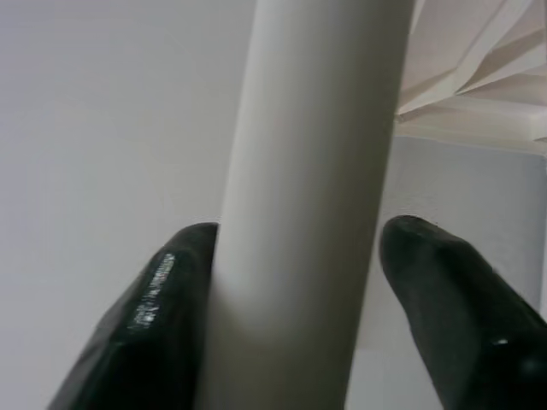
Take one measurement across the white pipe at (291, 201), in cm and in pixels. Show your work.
Physical size ≈ 3.0 cm
Edges: (226, 191), (376, 216)
Apparent size = √((376 − 226)² + (216 − 191)²) = 152 px
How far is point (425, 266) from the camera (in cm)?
7.5
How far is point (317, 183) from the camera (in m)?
0.062
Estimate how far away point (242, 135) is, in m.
0.070
